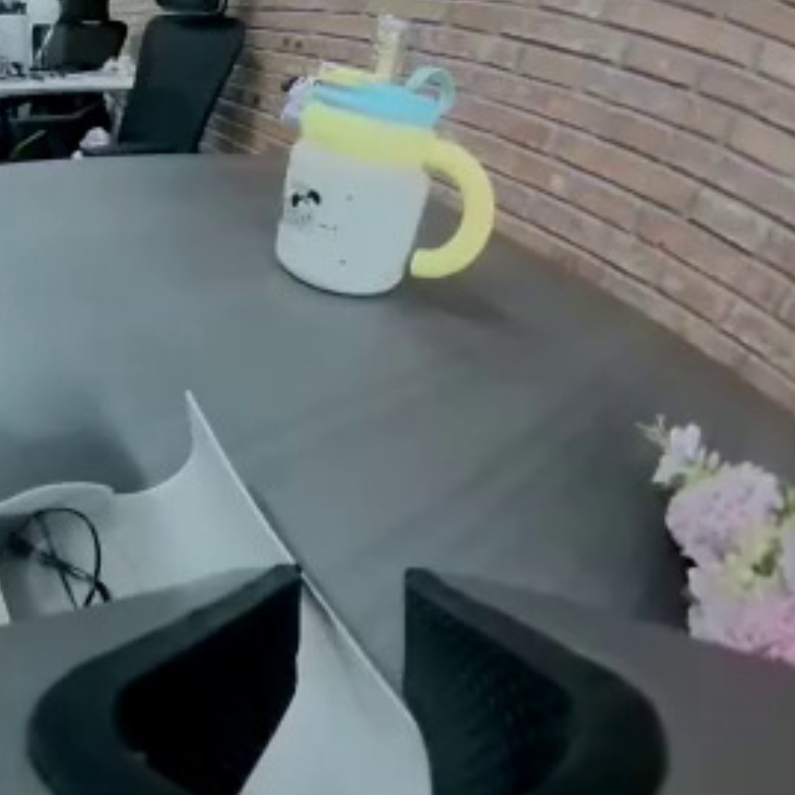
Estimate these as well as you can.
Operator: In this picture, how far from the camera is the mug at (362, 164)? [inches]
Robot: Roughly 12.0 inches from the viewpoint.
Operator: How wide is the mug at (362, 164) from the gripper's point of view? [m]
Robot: Around 0.150 metres, I'd say.
